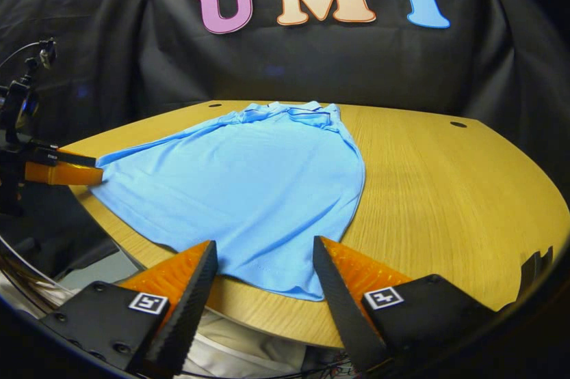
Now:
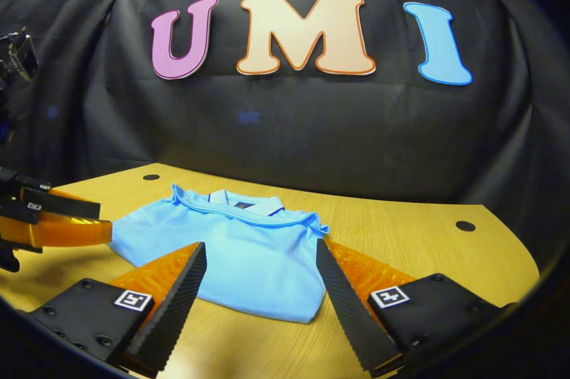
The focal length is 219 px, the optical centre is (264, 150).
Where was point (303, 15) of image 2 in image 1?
out of view
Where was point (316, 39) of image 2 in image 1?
[331, 0]
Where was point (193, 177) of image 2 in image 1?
[249, 102]
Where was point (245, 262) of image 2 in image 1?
[305, 123]
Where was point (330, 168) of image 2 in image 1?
[352, 86]
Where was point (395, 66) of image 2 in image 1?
[390, 16]
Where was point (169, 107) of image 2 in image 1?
[223, 53]
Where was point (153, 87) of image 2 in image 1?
[207, 40]
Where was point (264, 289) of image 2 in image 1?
[320, 130]
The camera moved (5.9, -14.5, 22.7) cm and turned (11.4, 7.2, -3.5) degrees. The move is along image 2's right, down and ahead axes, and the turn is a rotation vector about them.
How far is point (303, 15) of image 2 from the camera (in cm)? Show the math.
Same point in image 1: out of view, so can't triangulate
Depth: about 48.7 cm
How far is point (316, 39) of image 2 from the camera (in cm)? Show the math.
Same point in image 1: (331, 0)
Lens distortion: too large to triangulate
Depth: about 48.9 cm
